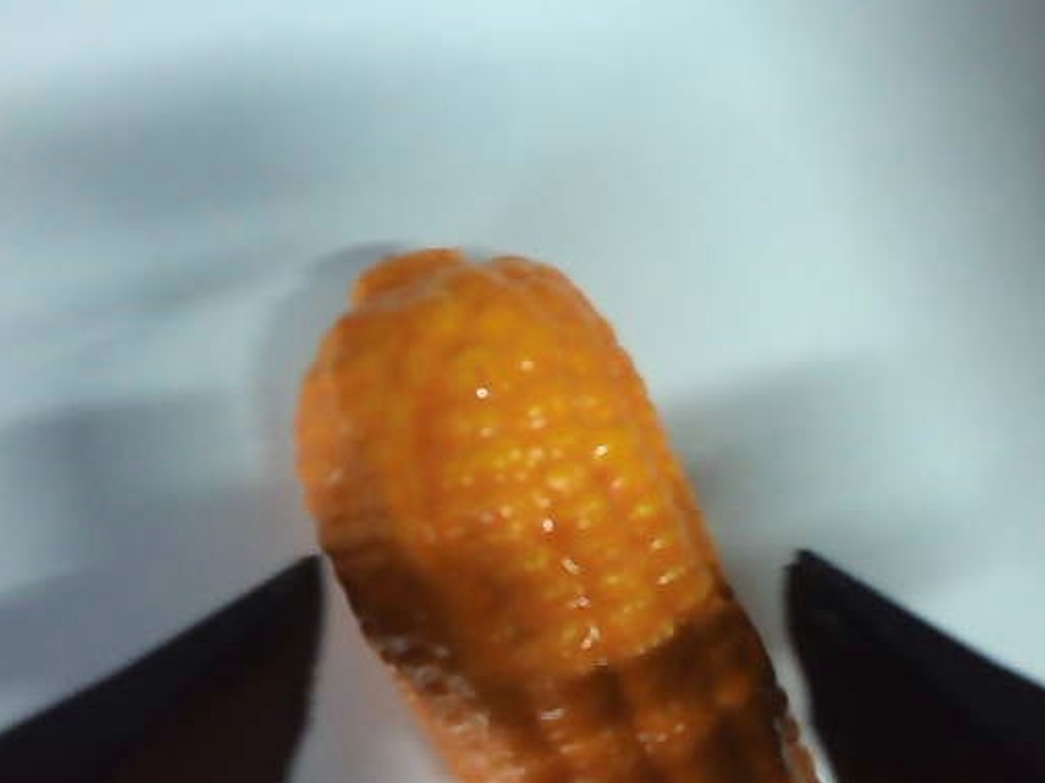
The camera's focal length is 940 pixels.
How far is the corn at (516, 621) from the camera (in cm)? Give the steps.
Physical span ≈ 4.2 cm
Edge pixels: (398, 676), (707, 533)
Span in pixels = √((707 - 398)² + (676 - 533)²) = 340 px
Depth = focal length × physical span / span in pixels = 940 × 4.2 / 340 = 11.6 cm
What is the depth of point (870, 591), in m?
0.115
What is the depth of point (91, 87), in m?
0.162
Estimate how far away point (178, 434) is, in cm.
15.5
